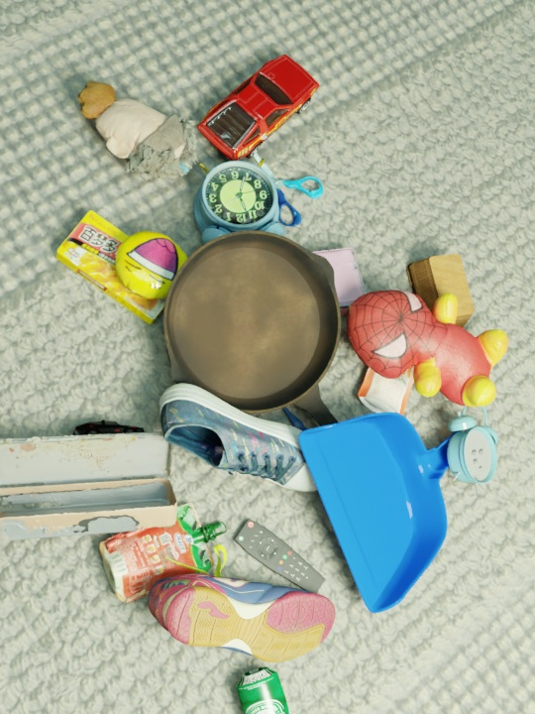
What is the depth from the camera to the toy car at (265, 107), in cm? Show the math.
Opposite edges: (213, 146), (302, 67)
True size across the view ≈ 16.6 cm
Size in pixels = √((302 − 213)² + (146 − 67)²) = 119 px
Focal length ≈ 910 px
Distance = focal length × true size ÷ size in pixels = 910 × 16.6 ÷ 119 = 126.9 cm
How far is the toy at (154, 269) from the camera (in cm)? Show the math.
Opposite edges: (162, 234), (133, 292)
True size across the view ≈ 8.3 cm
Size in pixels = √((162 − 133)² + (292 − 234)²) = 65 px
Distance = focal length × true size ÷ size in pixels = 910 × 8.3 ÷ 65 = 116.2 cm
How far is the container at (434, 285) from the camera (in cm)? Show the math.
Opposite edges: (442, 254), (461, 326)
True size across the view ≈ 10.3 cm
Size in pixels = √((461 − 442)² + (326 − 254)²) = 74 px
Distance = focal length × true size ÷ size in pixels = 910 × 10.3 ÷ 74 = 126.7 cm
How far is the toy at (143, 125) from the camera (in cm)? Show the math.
Opposite edges: (79, 106), (195, 160)
True size across the view ≈ 17.0 cm
Size in pixels = √((195 − 79)² + (160 − 106)²) = 128 px
Distance = focal length × true size ÷ size in pixels = 910 × 17.0 ÷ 128 = 120.9 cm
